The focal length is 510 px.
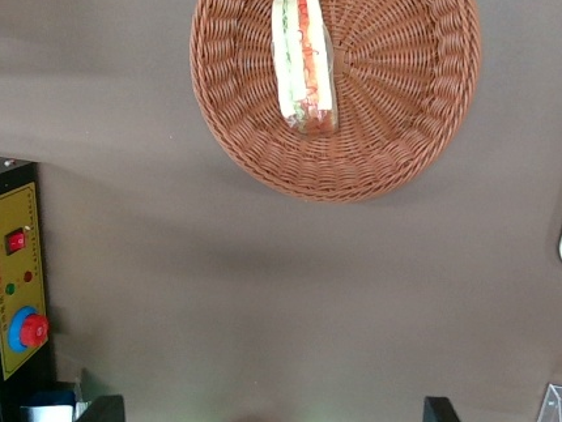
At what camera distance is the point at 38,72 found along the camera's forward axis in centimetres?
62.2

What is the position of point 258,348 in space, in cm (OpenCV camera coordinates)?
(-3.1, 19.0, 69.6)

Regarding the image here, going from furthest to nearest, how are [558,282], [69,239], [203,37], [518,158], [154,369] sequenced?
[154,369] → [69,239] → [558,282] → [518,158] → [203,37]

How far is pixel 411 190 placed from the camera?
0.60 m

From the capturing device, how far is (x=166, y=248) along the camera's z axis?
66.9 centimetres

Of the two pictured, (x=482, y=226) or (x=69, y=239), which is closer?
(x=482, y=226)

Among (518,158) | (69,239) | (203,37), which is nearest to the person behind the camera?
(203,37)

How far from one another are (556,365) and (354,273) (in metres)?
0.30

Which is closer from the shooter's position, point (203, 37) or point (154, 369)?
point (203, 37)

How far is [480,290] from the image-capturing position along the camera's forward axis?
623 mm

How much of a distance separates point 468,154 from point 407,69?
121mm

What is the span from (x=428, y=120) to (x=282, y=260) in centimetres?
24.8

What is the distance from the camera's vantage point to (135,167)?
641 mm

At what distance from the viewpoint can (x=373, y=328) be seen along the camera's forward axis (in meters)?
0.66

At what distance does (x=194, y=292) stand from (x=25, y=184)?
0.793 feet

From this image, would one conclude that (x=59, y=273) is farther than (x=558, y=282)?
Yes

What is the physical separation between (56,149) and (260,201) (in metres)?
0.26

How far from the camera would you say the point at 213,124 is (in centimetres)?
55.8

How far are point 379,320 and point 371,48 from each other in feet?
1.11

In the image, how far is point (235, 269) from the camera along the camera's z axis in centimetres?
66.4

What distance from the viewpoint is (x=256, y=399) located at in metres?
0.72

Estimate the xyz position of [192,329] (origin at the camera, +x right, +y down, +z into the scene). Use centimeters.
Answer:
(-12.1, 16.5, 70.2)

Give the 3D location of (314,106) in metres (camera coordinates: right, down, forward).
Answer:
(0.031, -0.095, 0.467)
